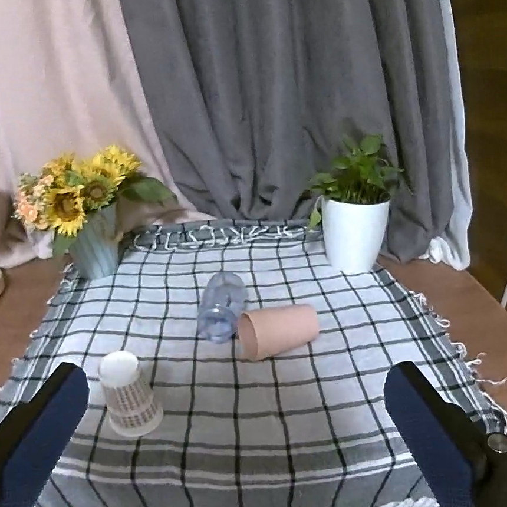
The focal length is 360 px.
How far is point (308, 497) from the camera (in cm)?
36.7
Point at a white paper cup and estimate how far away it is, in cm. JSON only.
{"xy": [134, 408], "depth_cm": 39.2}
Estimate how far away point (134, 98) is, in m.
0.759
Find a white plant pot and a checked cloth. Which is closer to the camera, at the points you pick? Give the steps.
White plant pot: pixel (353, 230), depth ~ 67.1 cm
Checked cloth: pixel (290, 437), depth ~ 39.3 cm
Compare the depths: 39.3 < 67.1
Closer: checked cloth
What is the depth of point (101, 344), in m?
0.564
